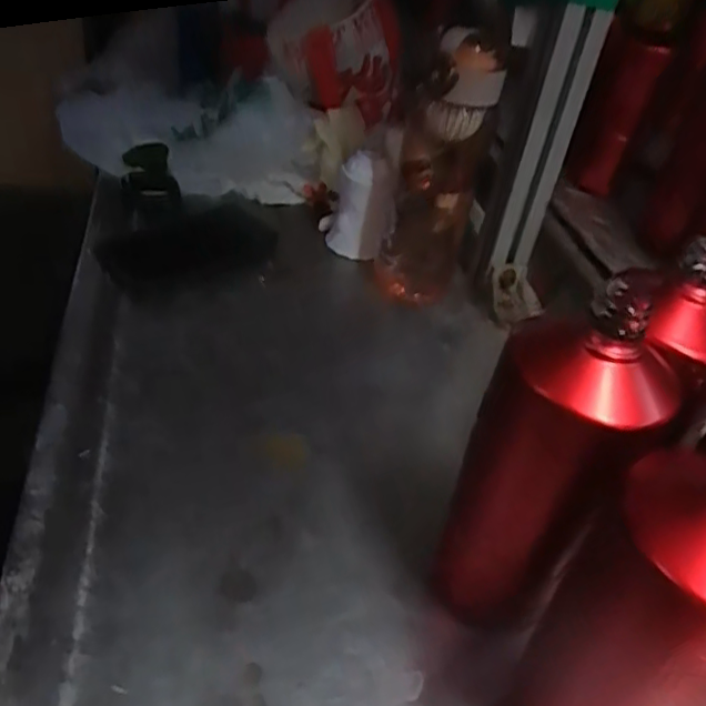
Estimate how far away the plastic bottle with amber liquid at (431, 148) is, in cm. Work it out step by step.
Edges: (479, 28), (400, 300)
Actual span ≈ 27.5 cm
Span in the image = √((479 − 400)² + (300 − 28)²) = 283 px
Focal length ≈ 680 px
Distance = focal length × actual span ÷ span in the image = 680 × 27.5 ÷ 283 = 66.1 cm
